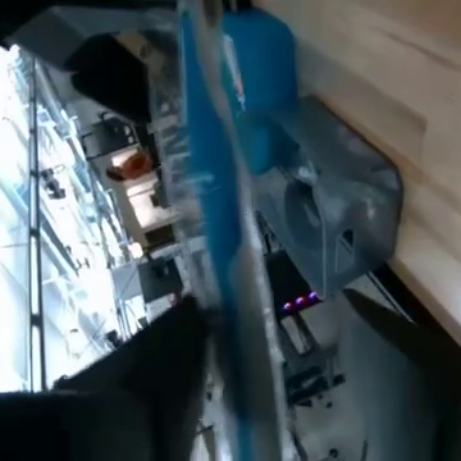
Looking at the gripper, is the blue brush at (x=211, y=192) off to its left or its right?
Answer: left
